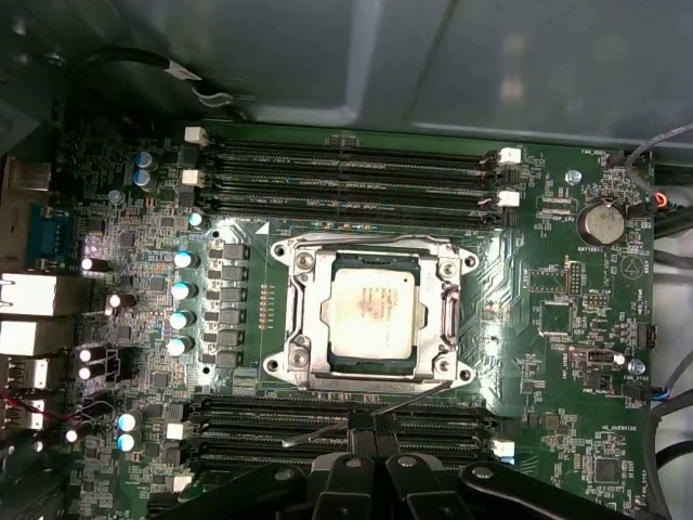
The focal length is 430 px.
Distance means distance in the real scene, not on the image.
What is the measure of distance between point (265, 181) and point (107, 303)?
0.093 meters

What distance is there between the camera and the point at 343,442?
20.2 cm

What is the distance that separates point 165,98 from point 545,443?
9.62 inches

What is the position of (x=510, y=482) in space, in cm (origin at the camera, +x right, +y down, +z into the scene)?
(3.9, 5.1, 10.1)

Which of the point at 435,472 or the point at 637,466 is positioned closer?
the point at 435,472

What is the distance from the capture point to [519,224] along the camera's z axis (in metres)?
0.215

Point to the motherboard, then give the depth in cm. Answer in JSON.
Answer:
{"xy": [563, 326], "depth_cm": 21.3}

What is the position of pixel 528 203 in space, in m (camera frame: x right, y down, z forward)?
(0.092, -0.032, 0.216)

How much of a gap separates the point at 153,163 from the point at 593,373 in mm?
239

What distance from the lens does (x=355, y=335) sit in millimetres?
202

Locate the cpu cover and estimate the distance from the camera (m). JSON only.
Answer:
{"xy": [305, 314], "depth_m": 0.203}

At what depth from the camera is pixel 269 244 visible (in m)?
0.210

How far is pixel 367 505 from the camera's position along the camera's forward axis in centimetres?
8.7

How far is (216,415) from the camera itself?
0.202m

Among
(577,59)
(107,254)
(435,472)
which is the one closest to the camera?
(435,472)

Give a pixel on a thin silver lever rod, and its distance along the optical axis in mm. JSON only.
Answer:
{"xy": [315, 434], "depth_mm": 203}

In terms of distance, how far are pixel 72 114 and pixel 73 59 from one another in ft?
0.207

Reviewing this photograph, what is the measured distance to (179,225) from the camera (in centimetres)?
20.6

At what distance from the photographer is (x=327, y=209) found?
208 mm

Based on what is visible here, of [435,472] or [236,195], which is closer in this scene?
[435,472]
